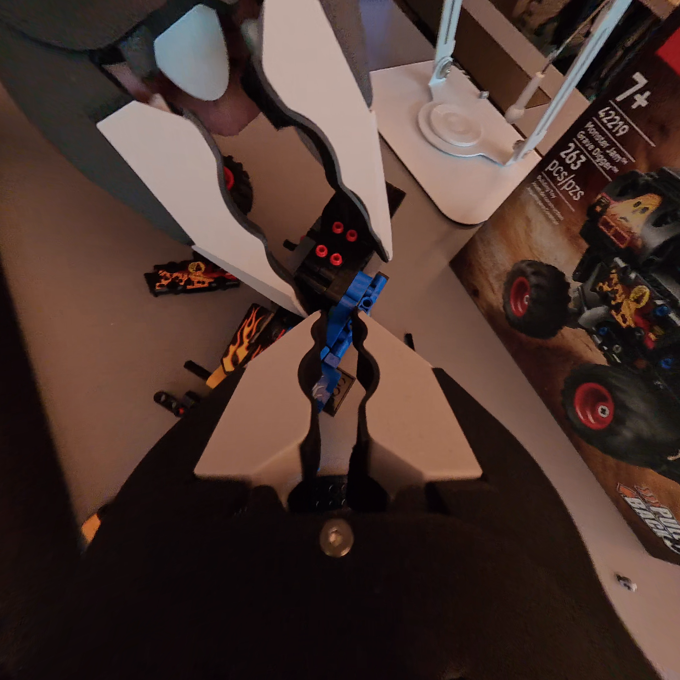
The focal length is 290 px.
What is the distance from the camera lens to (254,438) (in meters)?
0.071

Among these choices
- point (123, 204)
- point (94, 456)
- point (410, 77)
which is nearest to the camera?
point (94, 456)

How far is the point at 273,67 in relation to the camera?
88 millimetres

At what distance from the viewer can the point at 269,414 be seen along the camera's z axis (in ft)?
0.254

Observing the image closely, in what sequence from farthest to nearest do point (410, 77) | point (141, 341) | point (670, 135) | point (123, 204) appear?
1. point (410, 77)
2. point (123, 204)
3. point (141, 341)
4. point (670, 135)

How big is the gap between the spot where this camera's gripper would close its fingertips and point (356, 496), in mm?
120

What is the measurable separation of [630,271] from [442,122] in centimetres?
26.0

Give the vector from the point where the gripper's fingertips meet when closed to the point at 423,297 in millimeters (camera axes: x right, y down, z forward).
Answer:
(71, -22, 92)

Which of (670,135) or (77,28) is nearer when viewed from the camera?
(77,28)

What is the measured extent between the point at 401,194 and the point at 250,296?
0.128 m

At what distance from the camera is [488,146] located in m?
0.316

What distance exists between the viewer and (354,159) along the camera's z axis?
110 mm

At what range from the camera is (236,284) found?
0.213m

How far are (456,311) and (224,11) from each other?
0.726 feet

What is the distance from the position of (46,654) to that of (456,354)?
9.30 inches

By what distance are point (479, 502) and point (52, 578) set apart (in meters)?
0.200

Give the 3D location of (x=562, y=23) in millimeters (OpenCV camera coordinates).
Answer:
(1273, -1815, 1634)

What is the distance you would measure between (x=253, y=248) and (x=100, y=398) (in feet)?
0.488

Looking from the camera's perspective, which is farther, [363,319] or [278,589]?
[363,319]

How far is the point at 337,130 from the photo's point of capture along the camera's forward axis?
10.3 cm

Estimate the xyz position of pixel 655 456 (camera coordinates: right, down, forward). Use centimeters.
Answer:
(19.0, 7.0, 17.2)

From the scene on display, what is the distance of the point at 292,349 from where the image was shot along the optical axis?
0.336ft

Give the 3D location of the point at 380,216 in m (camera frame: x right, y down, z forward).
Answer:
(0.018, -0.055, 0.127)

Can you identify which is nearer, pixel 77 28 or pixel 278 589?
pixel 278 589

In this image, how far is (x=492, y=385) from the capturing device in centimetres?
22.6

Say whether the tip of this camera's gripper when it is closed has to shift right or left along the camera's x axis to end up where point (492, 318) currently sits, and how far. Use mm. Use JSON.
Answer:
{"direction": "right", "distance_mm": 127}

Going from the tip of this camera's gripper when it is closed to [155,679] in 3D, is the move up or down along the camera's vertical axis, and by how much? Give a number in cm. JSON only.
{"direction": "down", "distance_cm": 5.8}
